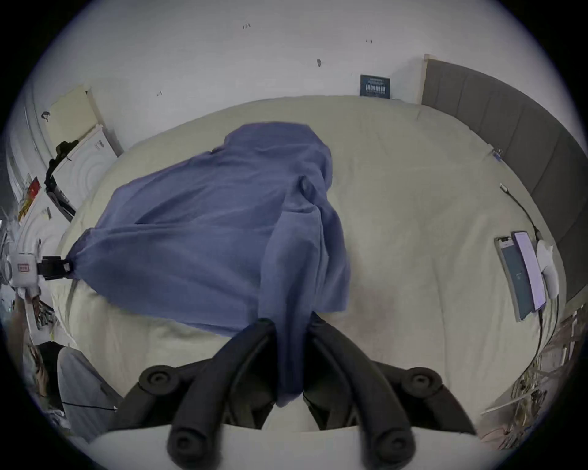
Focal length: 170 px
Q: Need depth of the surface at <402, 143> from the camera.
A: 29.4 centimetres
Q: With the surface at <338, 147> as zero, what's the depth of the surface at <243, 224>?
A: -7.8 centimetres
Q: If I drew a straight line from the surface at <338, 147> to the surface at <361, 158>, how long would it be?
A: 5.3 centimetres
